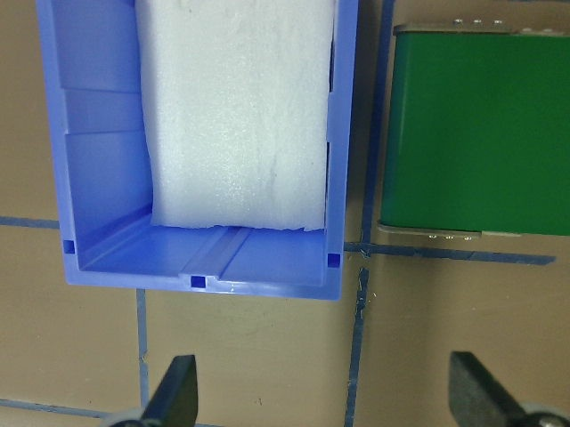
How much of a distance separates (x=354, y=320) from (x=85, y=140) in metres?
0.31

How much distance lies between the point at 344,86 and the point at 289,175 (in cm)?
13.5

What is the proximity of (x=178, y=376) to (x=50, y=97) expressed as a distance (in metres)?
0.24

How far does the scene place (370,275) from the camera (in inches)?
16.81

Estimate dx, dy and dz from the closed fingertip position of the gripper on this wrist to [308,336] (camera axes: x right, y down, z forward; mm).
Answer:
(11, 75, 290)

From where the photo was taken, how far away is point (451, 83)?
310 mm

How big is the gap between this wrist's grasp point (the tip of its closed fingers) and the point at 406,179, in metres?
0.21

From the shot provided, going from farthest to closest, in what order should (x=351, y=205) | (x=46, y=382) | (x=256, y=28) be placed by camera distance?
(x=46, y=382) > (x=351, y=205) > (x=256, y=28)

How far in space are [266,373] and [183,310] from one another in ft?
0.39

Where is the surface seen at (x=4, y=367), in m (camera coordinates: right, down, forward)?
(-0.344, 0.186, 0.500)

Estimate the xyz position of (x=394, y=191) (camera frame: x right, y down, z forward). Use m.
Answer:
(0.086, -0.019, 0.332)

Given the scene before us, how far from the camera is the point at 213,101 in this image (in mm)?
370

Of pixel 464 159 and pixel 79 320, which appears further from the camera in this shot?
pixel 79 320

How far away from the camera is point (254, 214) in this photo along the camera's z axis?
0.39 meters

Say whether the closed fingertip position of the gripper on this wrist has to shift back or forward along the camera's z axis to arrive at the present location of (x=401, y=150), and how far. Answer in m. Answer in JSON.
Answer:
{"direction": "forward", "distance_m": 0.164}

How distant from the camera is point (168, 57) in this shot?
0.36 m

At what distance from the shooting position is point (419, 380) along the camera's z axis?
450 mm

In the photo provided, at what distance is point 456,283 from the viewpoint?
420 mm

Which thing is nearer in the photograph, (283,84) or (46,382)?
(283,84)

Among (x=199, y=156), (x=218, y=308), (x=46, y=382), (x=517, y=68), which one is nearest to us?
(x=517, y=68)

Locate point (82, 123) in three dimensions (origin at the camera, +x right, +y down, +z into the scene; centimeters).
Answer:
(-14.9, -6.7, 30.0)

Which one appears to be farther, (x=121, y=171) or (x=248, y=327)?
(x=248, y=327)

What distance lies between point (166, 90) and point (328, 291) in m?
0.23

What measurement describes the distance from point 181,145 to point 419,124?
21.0cm

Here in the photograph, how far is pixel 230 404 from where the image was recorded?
480mm

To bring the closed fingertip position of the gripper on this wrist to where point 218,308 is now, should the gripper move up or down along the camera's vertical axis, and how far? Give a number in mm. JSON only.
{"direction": "down", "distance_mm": 45}

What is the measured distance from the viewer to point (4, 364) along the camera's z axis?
49.9 centimetres
